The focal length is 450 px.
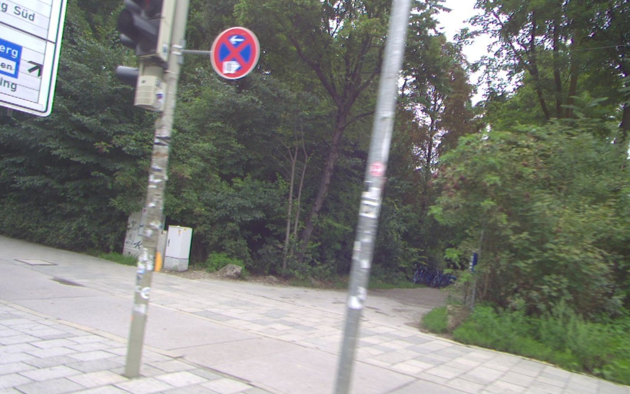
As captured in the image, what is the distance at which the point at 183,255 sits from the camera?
12532 millimetres

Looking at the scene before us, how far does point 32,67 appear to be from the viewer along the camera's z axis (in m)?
8.09

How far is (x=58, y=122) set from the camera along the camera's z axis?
522 inches

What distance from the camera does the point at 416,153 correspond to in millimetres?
30994

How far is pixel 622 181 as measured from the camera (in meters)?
9.46

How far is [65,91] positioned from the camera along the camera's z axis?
14.3 metres

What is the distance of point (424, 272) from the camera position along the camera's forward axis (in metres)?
25.8

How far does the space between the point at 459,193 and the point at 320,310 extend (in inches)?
138

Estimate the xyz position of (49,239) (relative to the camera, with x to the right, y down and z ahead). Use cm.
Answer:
(-820, 130, 1461)

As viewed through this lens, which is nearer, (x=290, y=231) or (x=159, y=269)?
(x=159, y=269)

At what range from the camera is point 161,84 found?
391 centimetres

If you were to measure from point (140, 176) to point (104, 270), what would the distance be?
340cm

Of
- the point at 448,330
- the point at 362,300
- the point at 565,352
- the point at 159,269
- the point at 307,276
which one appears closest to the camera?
the point at 159,269

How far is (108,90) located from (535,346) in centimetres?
1230

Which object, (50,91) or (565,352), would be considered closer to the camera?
(565,352)

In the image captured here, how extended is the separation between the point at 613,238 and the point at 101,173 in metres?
12.5

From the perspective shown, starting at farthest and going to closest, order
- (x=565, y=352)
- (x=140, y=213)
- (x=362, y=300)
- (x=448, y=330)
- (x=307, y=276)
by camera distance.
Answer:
(x=307, y=276)
(x=140, y=213)
(x=362, y=300)
(x=448, y=330)
(x=565, y=352)

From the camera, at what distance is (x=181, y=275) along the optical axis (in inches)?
462

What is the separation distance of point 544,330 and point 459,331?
1366mm

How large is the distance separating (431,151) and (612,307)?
26913mm

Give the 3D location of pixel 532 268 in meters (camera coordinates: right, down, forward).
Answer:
(3.77, 1.19, 7.44)

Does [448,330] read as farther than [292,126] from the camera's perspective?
No

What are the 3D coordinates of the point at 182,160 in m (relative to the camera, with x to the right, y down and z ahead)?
(-3.80, -0.98, 13.51)
